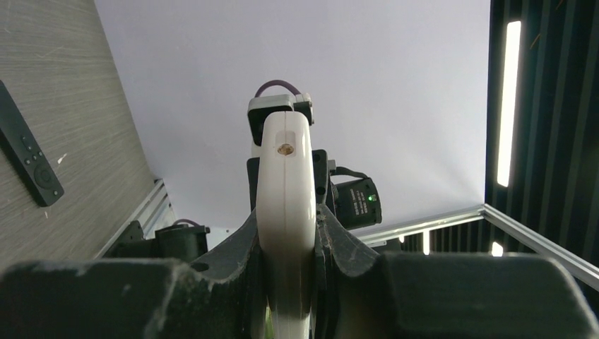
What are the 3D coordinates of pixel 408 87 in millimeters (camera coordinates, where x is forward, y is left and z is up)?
(802, -288, 219)

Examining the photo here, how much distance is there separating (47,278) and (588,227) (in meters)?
2.68

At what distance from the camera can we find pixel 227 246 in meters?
0.09

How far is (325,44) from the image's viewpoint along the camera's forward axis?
0.74m

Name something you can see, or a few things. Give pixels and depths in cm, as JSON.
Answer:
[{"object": "black remote", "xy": [28, 156], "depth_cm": 35.7}]

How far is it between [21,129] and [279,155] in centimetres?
41.7

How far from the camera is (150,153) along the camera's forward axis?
760 millimetres

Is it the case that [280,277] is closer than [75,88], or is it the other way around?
[280,277]

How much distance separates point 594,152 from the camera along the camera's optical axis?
5.808 ft

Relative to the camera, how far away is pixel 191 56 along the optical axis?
704mm

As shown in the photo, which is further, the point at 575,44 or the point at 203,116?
the point at 575,44

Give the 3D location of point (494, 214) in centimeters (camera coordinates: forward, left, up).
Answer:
(90.5, -58.5, -13.2)

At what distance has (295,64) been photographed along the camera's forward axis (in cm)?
74.3

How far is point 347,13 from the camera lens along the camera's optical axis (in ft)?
2.37

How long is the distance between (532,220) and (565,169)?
0.47 metres

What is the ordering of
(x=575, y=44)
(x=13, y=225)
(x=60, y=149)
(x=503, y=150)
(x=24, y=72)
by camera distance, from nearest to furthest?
(x=13, y=225) < (x=24, y=72) < (x=60, y=149) < (x=575, y=44) < (x=503, y=150)

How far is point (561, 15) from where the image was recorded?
1801 millimetres

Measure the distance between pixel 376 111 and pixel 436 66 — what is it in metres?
0.19
